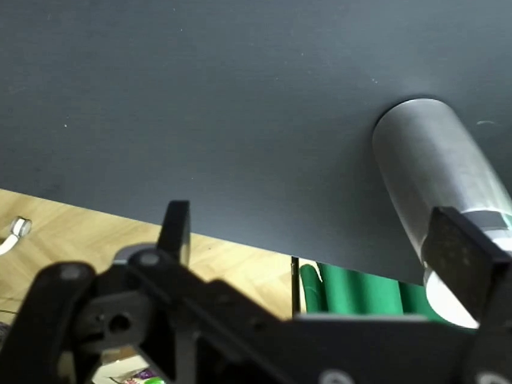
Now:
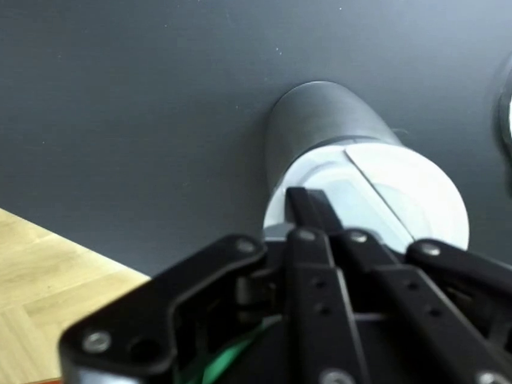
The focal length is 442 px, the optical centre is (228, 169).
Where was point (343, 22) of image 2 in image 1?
[429, 48]
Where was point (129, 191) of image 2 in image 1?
[265, 201]
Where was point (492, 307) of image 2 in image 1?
on the gripper
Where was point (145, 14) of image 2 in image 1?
[258, 72]
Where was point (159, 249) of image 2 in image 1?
[294, 236]
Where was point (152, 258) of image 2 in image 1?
[289, 243]
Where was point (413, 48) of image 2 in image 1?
[493, 56]
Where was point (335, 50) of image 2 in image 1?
[424, 70]
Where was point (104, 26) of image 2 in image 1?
[225, 87]
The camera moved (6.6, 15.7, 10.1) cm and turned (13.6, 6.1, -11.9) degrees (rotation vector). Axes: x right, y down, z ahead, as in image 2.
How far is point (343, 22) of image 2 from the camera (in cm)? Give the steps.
Match in image 1: (429, 48)
Lens distortion: small
Without the rotation = (429, 48) rotated by (-13.6, -6.1, 11.9) degrees = (379, 194)
Disparity in y = 194 − 22 = 172 px
Pixels from centre = 194 − 169 = 25 px
Depth = (focal length × move down − pixels from centre × move ahead) / disparity = (442 × 15.7 − 25 × 10.1) / 172 = (6939.4 − 252.5) / 172 = 6686.9 / 172 = 38.9 cm
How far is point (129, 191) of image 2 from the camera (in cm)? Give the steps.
Match in image 1: (265, 201)
Lens distortion: small
Without the rotation = (265, 201) rotated by (-13.6, -6.1, 11.9) degrees = (200, 312)
Disparity in y = 312 − 191 = 121 px
Pixels from centre = 312 − 169 = 143 px
Depth = (focal length × move down − pixels from centre × move ahead) / disparity = (442 × 15.7 − 143 × 10.1) / 121 = (6939.4 − 1444.3) / 121 = 5495.1 / 121 = 45.4 cm
